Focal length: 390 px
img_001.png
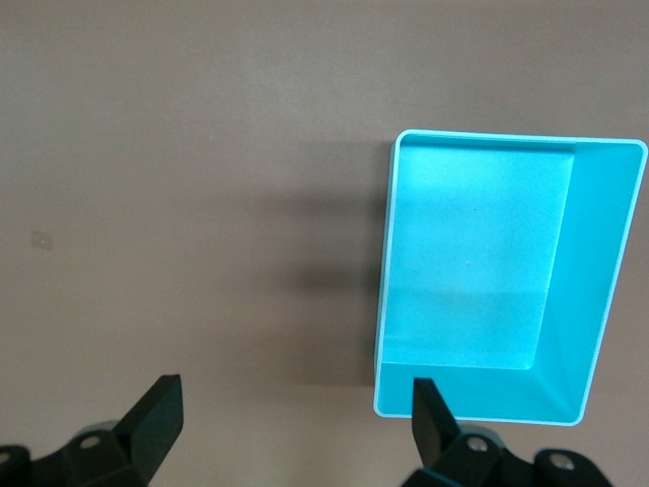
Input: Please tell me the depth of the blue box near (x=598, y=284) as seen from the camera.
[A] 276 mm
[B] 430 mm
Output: [B]
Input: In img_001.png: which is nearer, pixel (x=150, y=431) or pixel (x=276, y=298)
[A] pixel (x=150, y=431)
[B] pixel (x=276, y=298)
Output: [A]
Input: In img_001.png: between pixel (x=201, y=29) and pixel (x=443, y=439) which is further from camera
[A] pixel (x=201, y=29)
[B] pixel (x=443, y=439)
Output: [A]
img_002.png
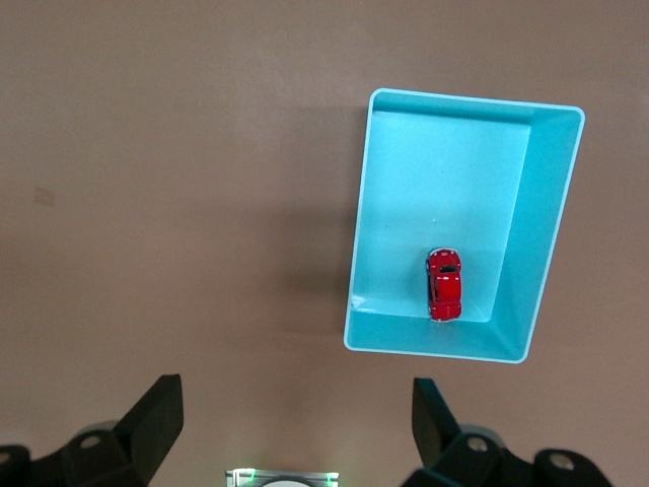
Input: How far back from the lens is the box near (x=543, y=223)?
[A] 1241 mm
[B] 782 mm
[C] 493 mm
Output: [C]
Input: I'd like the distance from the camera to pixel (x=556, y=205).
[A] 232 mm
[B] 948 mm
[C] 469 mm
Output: [C]
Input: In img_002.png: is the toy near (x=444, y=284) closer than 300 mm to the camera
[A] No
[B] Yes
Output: [A]
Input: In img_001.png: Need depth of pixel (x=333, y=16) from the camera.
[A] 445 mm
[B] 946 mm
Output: [A]
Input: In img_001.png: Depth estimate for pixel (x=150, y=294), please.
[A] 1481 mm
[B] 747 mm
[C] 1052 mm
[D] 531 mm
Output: [D]
